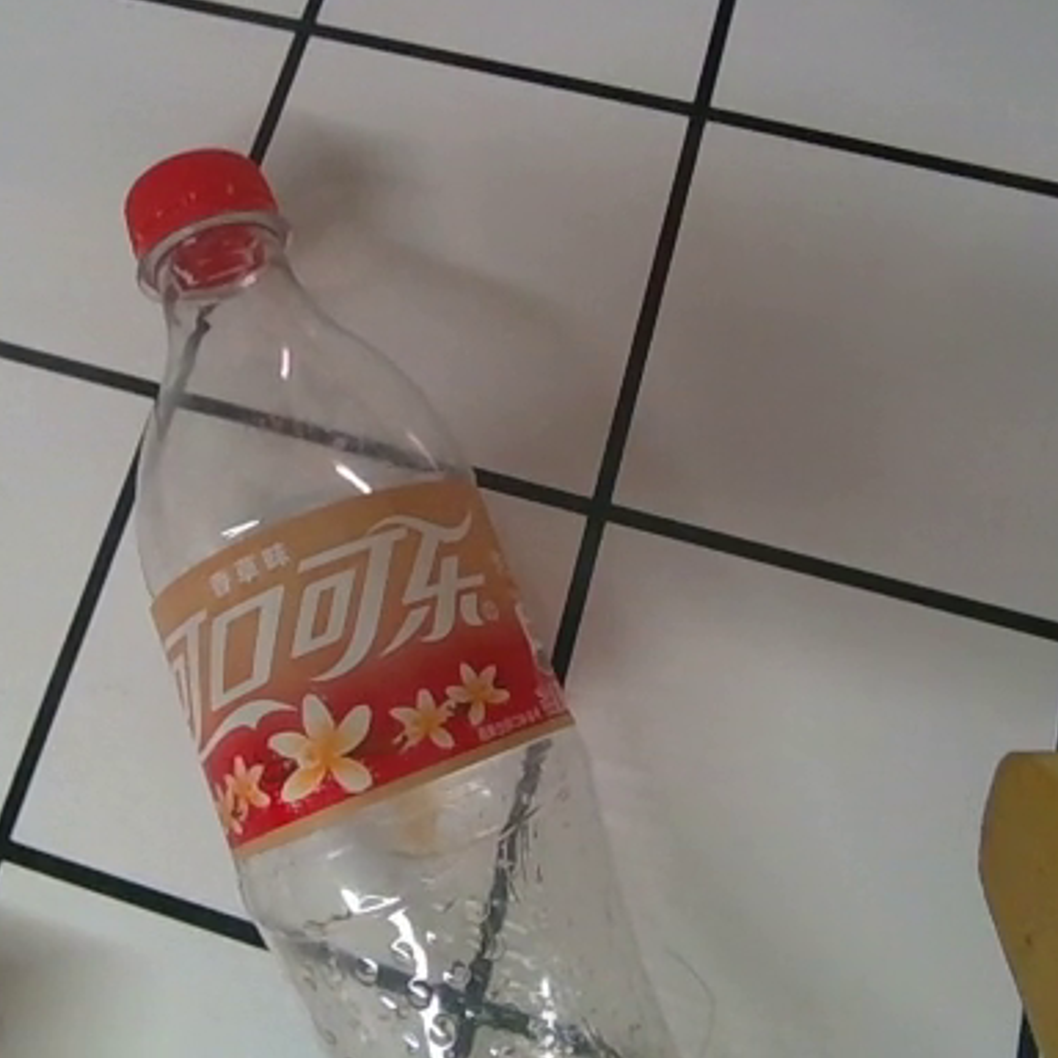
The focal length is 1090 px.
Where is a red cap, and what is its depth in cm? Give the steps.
Position in the image: (188, 188)
Endpoints: (127, 217), (261, 172)
Span in the image = √((261 − 127)² + (217 − 172)²) = 141 px
Real span ≈ 2.8 cm
Distance from the camera = focal length × real span / span in the image = 1090 × 2.8 / 141 = 21.6 cm
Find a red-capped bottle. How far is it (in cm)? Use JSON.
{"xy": [392, 753], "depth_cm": 16.2}
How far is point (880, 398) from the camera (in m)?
0.23
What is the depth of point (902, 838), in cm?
20.9
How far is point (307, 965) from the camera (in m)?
0.17
